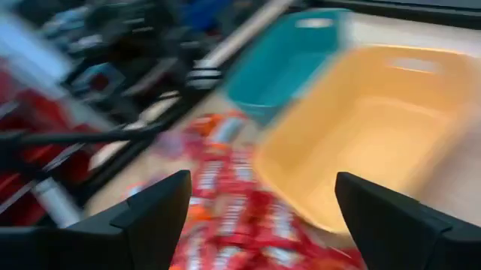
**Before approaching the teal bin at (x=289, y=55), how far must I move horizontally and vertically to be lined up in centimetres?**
8.2 right and 3.8 up

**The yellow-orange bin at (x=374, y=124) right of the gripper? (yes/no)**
yes

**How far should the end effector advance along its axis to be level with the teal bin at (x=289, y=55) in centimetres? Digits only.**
40.2

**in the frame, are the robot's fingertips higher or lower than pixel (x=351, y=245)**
higher

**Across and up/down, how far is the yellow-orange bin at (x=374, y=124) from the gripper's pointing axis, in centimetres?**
15.7 right and 3.8 down

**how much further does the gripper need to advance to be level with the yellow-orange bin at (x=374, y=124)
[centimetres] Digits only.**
19.7

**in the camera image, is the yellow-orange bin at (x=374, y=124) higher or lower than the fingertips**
higher

